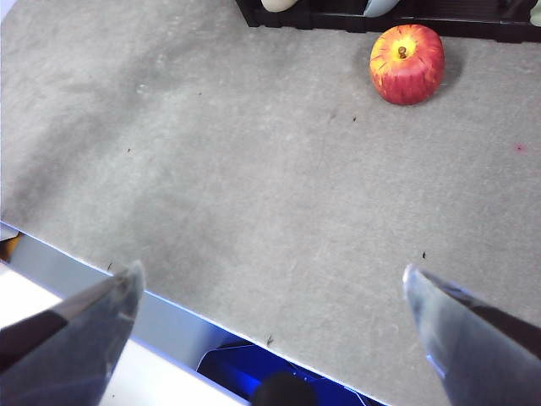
fingertip-to-apple near (x=406, y=52) distance (metres): 0.303
